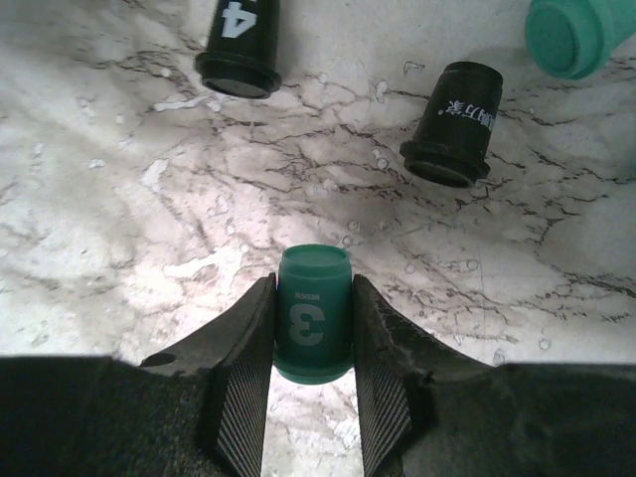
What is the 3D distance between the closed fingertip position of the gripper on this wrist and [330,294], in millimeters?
22

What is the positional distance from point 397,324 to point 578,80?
14.3 cm

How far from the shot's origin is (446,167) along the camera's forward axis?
147 mm

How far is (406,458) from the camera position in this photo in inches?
2.78

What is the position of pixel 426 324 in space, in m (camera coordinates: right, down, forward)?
(0.053, 0.042, 0.195)

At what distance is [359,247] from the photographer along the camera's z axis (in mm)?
192

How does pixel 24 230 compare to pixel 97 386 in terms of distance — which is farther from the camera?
pixel 24 230

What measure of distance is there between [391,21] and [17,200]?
0.216 meters

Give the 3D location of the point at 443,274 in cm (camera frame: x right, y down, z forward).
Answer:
(6.0, 1.6, 18.9)

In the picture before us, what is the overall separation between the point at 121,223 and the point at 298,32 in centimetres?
13.2

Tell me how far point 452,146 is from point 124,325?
19.5 cm

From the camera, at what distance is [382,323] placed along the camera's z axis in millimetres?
97

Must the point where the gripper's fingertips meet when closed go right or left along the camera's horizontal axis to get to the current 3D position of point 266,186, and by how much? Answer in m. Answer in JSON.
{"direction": "left", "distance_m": 0.020}

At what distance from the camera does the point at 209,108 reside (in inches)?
7.41

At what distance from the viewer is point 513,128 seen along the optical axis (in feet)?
0.561

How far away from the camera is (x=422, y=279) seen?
190mm

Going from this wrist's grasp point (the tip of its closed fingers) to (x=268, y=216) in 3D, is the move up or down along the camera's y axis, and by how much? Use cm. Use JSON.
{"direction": "up", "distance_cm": 3.0}

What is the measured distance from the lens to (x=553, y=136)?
169mm

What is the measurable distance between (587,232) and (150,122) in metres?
0.214

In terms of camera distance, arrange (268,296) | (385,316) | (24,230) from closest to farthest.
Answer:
(385,316) < (268,296) < (24,230)

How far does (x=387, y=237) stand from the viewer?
0.189 meters

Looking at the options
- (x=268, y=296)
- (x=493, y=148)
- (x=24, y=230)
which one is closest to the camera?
(x=268, y=296)

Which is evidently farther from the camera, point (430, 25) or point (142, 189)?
point (142, 189)

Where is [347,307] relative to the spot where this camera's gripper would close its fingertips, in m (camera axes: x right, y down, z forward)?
(0.015, 0.005, -0.015)

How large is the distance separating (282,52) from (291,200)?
68 mm

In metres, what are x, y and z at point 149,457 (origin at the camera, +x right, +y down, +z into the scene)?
(-0.021, 0.026, 0.047)

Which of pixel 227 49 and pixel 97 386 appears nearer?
pixel 97 386
